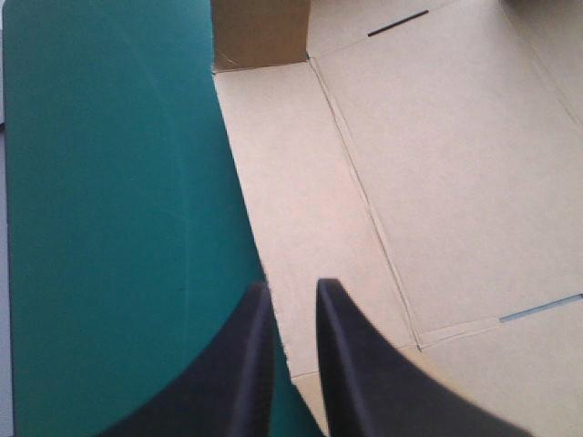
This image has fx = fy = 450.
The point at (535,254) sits 334 mm from the camera.
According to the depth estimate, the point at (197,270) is 402 mm from the camera.
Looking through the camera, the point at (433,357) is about 325 mm away.
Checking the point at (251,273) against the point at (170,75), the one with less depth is the point at (251,273).
